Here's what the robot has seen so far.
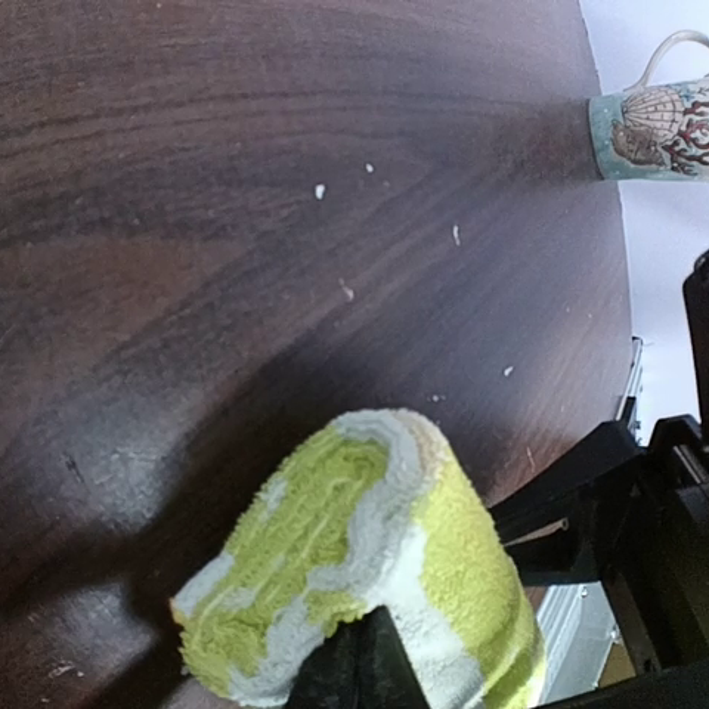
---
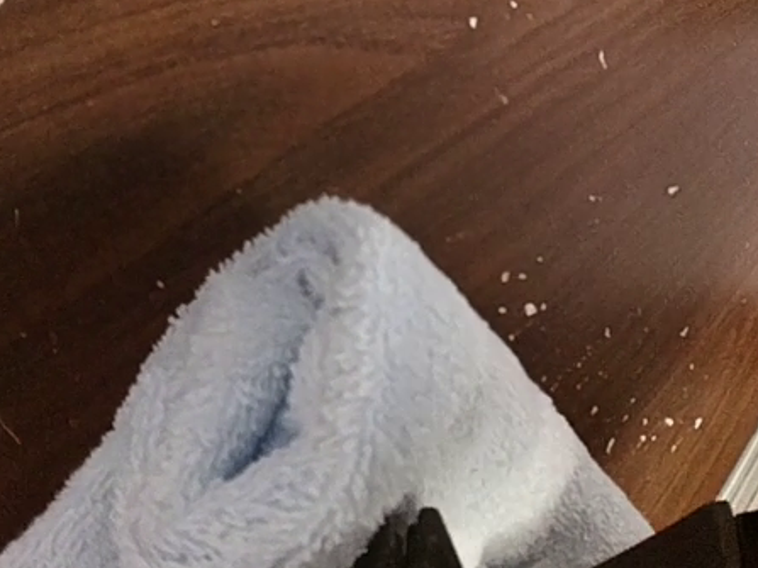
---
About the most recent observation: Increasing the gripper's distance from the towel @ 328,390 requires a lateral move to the right.
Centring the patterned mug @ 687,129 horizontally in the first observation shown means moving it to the left.
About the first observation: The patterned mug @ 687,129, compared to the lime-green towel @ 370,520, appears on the right side in the image.
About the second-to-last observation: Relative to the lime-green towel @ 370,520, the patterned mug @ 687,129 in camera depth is farther.
